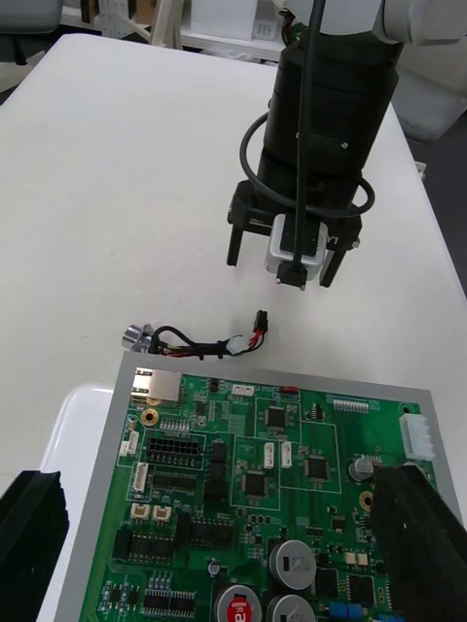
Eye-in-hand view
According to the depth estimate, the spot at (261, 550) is 6.9 inches from the camera.
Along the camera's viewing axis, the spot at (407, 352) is 17.5 inches out.
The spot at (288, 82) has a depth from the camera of 10.7 inches.
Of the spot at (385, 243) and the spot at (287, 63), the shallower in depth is the spot at (287, 63).
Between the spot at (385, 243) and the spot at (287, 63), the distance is 13.7 inches.
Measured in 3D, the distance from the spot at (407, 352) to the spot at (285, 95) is 12.3 inches.
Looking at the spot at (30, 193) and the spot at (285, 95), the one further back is the spot at (30, 193).
